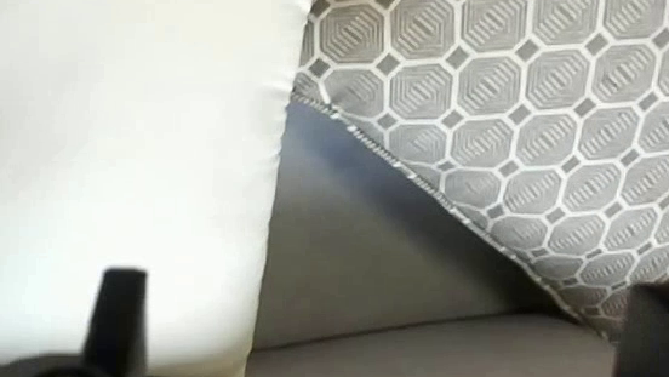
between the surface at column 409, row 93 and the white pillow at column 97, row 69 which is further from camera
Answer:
the surface at column 409, row 93
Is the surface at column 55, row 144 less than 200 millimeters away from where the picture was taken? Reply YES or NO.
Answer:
NO
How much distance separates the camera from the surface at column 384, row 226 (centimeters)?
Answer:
75.2 centimeters
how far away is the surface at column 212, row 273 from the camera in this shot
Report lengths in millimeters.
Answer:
571 millimeters
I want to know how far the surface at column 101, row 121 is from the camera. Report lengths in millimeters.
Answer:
508 millimeters
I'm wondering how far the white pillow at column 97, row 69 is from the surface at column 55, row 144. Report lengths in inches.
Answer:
2.0 inches
